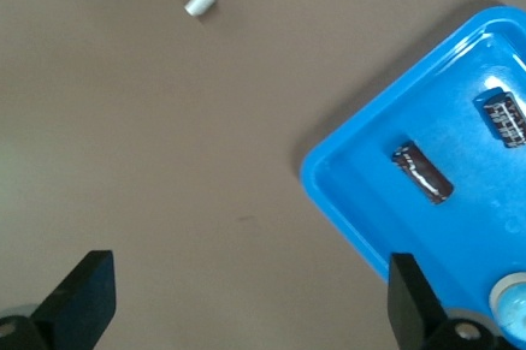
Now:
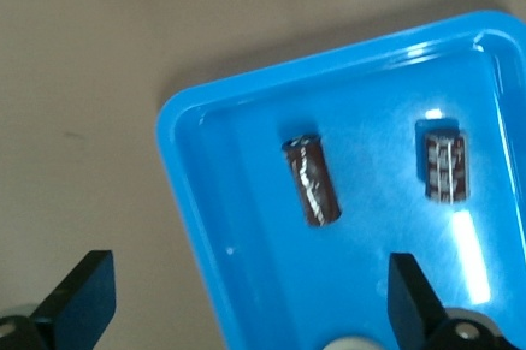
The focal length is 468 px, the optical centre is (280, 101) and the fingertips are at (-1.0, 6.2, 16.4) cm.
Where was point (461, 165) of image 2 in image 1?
[518, 115]
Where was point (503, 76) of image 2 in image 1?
[516, 45]
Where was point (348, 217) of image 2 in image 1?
[459, 186]
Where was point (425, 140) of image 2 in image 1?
[485, 110]
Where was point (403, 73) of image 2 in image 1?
[448, 74]
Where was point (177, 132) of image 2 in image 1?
[317, 182]
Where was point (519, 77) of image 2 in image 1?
out of view
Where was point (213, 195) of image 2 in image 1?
[359, 214]
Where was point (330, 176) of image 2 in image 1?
[433, 164]
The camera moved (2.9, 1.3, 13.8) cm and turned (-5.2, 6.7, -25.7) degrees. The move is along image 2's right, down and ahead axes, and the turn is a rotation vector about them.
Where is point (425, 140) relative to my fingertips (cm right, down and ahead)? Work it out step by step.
Same point in image 1: (485, 110)
Lens distortion: small, but the point shifts too little to triangulate reliably
Estimated depth ≈ 32.0 cm
Right of the camera = (x - centre x) · depth / focal length = (425 - 280) · 32.0 / 468 = 9.9 cm
Down from the camera = (y - centre y) · depth / focal length = (140 - 101) · 32.0 / 468 = 2.7 cm
From the fingertips = (right, down, depth) - fingertips = (9.9, 2.7, 32.0) - (-1.0, 6.2, 16.4) = (10.9, -3.5, 15.6) cm
Would closing now pinch that exact spot? no
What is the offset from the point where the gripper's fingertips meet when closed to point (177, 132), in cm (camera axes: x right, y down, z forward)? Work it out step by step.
Same point in image 1: (317, 182)
Lens distortion: small
Corrected for the turn = (317, 182) rotated by (5.2, -6.7, 25.7) degrees = (235, 136)
Disparity in x = 235 - 177 = 58 px
Pixels from centre = 235 - 280 = -45 px
Depth = (focal length · move right - pixels from centre · move ahead) / disparity = (468 · 2.9 - (-45) · 13.8) / 58 = (1357.2 - (-621)) / 58 = 1978.2 / 58 = 34.1 cm
Right of the camera = (x - centre x) · depth / focal length = (177 - 280) · 34.1 / 468 = -7.5 cm
Down from the camera = (y - centre y) · depth / focal length = (132 - 101) · 34.1 / 468 = 2.3 cm
From the fingertips = (right, down, depth) - fingertips = (-7.5, 2.3, 34.1) - (-1.0, 6.2, 16.4) = (-6.5, -3.9, 17.7) cm
Would closing now pinch that exact spot? no
